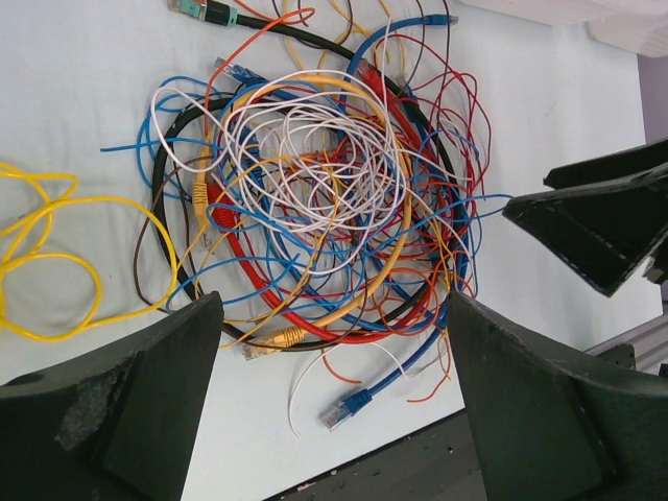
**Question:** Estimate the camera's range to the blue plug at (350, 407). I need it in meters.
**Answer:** 0.321

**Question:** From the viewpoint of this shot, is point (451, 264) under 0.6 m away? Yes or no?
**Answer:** Yes.

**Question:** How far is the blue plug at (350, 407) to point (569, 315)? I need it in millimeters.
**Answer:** 331

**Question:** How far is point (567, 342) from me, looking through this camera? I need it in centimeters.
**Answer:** 49.6

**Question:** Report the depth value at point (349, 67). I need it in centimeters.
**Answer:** 32.8

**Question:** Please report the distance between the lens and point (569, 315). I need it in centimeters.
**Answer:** 49.8

